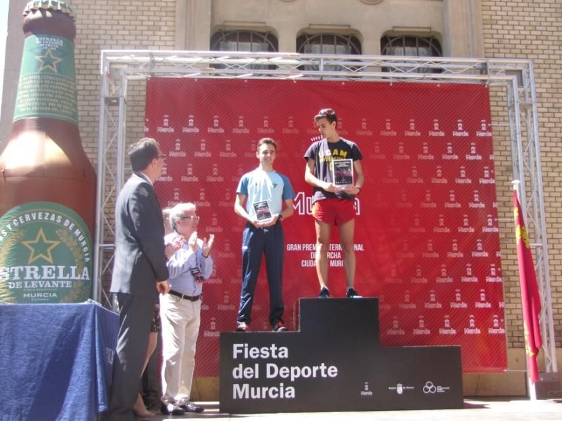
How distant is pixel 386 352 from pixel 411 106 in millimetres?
3348

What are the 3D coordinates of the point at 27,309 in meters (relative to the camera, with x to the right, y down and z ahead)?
(-1.61, 0.63, 4.02)

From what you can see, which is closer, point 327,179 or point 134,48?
point 327,179

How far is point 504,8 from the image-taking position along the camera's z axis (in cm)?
850

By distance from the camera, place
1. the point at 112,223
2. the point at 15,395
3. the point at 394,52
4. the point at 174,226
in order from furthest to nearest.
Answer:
the point at 394,52 > the point at 112,223 > the point at 174,226 > the point at 15,395

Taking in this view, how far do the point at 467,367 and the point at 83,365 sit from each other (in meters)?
4.57

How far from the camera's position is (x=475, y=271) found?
23.8ft

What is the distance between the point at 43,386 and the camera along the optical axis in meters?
3.90

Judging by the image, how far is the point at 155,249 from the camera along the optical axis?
156 inches

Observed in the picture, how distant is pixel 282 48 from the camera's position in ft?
28.0

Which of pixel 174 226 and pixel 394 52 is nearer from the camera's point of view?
pixel 174 226

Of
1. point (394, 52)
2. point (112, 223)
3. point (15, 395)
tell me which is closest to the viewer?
point (15, 395)

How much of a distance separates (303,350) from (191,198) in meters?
2.55

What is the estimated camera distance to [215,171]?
7322 millimetres

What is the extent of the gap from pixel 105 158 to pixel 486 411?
475cm

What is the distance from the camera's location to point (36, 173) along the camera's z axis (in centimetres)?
662

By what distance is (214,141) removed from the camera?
7.38 metres

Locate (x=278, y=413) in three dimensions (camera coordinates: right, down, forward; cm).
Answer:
(-2, 172, 533)

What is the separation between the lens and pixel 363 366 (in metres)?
5.45

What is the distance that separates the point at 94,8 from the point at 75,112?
186 cm

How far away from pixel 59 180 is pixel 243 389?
3.03 m

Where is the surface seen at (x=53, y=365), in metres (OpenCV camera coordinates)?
(-1.41, 0.96, 3.94)
